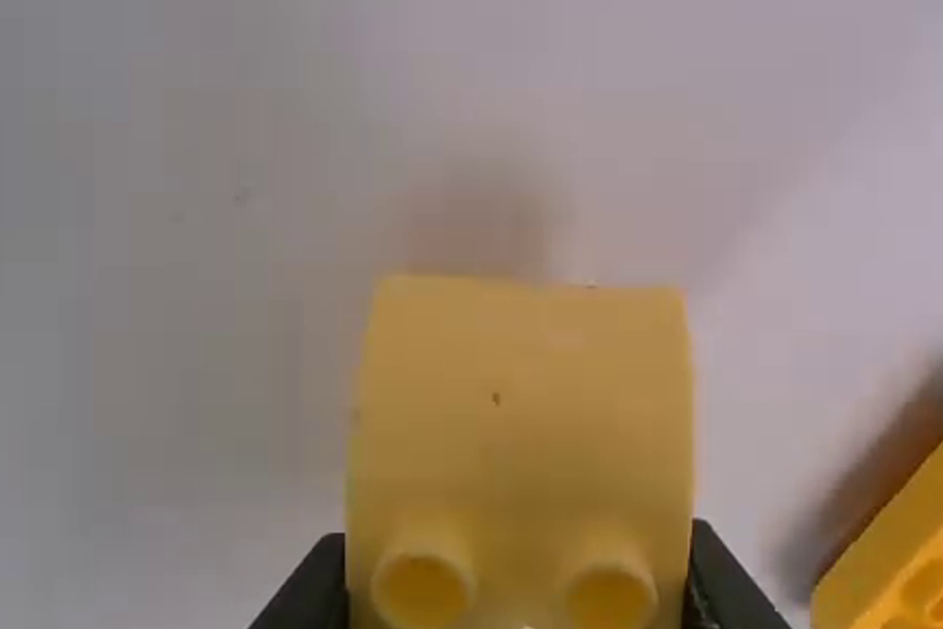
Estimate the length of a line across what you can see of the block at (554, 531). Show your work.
True size ≈ 3.1 cm
Edge pixels: (348, 531), (688, 531)
Size in the image = 688 − 348 = 340 px
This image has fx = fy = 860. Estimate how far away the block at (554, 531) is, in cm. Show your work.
Depth = focal length × true size ÷ size in the image = 860 × 3.1 ÷ 340 = 7.8 cm
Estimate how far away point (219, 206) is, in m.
0.096
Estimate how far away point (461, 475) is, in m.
0.079
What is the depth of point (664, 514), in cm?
7.9
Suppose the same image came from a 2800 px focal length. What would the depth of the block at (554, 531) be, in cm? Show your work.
Depth = focal length × true size ÷ size in the image = 2800 × 3.1 ÷ 340 = 25.5 cm
